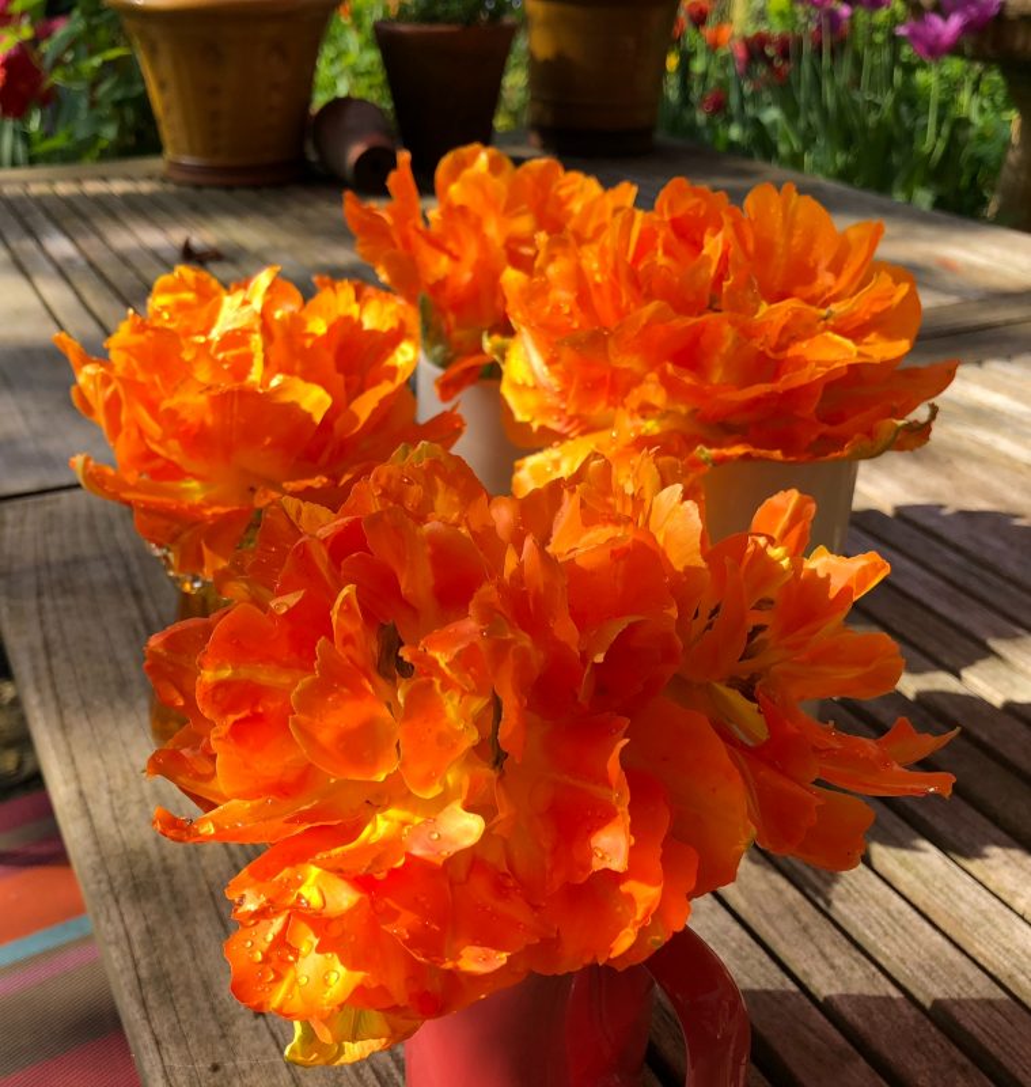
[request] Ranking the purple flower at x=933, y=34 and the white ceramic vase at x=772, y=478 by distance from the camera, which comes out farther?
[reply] The purple flower
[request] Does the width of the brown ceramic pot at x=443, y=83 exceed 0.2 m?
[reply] No
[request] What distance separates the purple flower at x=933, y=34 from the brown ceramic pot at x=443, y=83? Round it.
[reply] 0.6 m
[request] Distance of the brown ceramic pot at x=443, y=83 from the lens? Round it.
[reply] 2.0 m
